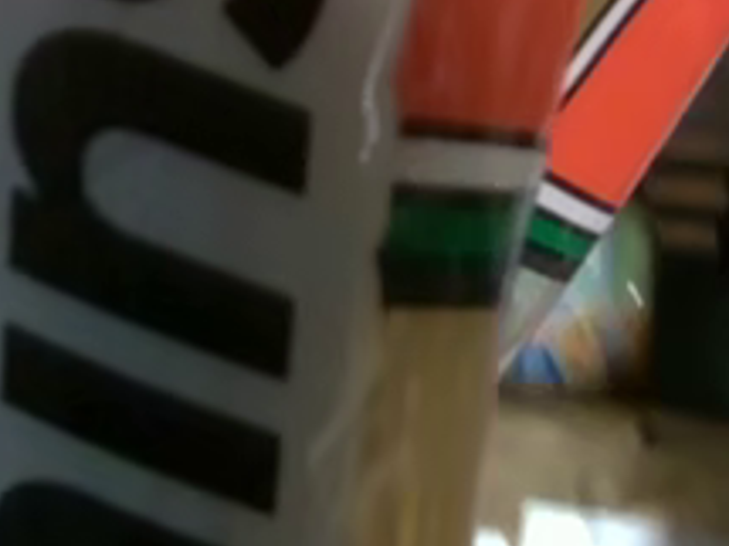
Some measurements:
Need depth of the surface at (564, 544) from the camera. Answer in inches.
about 11.4 inches
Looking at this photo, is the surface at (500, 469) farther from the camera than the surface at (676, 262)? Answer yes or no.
no
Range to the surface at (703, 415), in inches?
about 12.7 inches
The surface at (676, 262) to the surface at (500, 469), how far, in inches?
about 3.9 inches
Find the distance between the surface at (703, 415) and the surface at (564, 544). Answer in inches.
about 2.4 inches
